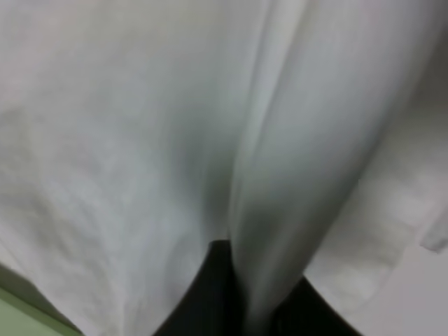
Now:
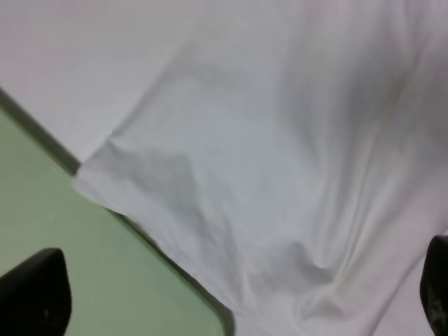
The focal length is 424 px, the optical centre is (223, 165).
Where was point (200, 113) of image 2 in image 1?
[124, 120]
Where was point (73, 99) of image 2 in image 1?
out of view
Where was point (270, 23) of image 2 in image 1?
out of view
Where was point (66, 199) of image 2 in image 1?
out of view
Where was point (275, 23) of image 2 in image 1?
out of view
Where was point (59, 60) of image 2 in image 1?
out of view
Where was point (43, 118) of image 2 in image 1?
out of view
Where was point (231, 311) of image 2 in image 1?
out of view
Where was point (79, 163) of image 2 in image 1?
out of view
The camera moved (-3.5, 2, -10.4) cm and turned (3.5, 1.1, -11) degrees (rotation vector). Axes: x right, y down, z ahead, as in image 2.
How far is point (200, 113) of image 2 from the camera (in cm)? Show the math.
In image 1: (124, 120)
Lens distortion: small
Corrected for the turn = (124, 120) rotated by (-3.5, -1.1, 11) degrees = (124, 127)
Parallax in x = 124 - 200 = -76 px
Pixels from centre = 124 - 223 = -99 px
Depth = (focal length · move right - pixels from centre · move ahead) / parallax = (424 · (-3.5) - (-99) · (-10.4)) / (-76) = (-1484 - 1029.6) / (-76) = -2513.6 / (-76) = 33.1 cm
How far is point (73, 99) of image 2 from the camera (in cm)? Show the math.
In image 1: out of view, so can't triangulate
Estimated depth ≈ 34.8 cm
